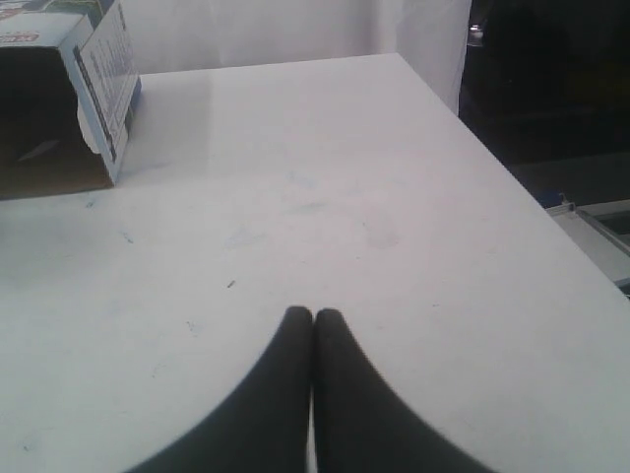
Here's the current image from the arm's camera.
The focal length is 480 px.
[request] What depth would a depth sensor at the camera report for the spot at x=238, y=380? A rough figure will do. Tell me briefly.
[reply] It's 28 centimetres away.
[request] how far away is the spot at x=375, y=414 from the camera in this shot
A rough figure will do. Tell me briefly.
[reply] About 7 centimetres.
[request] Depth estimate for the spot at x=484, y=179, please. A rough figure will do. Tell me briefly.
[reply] I'd estimate 45 centimetres.
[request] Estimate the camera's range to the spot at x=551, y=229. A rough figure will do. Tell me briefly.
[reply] The camera is 39 centimetres from the spot at x=551, y=229.
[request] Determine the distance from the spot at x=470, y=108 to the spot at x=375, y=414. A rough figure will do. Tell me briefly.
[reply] 210 centimetres or so.
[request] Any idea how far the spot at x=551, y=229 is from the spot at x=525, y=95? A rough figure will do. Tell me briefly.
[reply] Estimated: 192 centimetres.
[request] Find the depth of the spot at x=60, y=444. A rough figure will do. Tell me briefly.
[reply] 25 centimetres, roughly.
